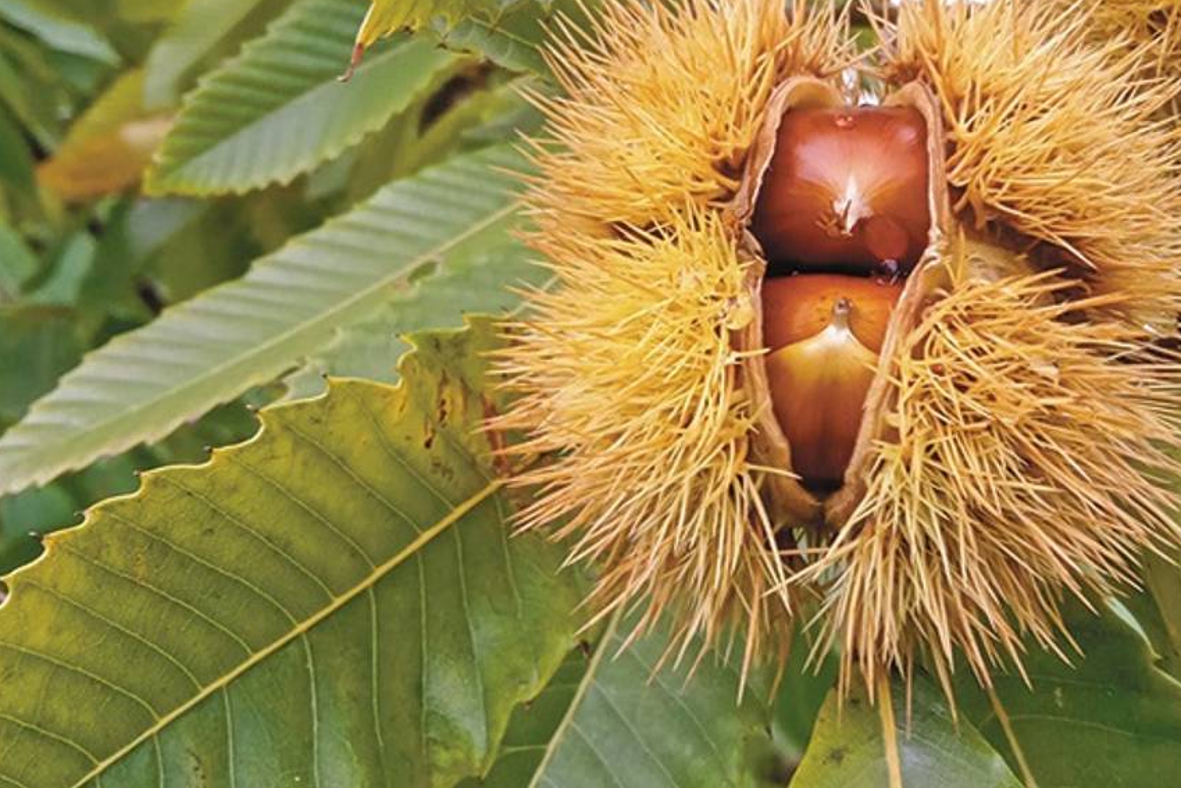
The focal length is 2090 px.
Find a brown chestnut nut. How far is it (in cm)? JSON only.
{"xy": [823, 364], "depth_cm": 24.7}
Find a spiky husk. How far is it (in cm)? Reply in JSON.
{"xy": [966, 380], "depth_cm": 24.7}
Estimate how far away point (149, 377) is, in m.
0.35
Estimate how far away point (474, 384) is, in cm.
28.6
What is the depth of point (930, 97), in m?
0.27
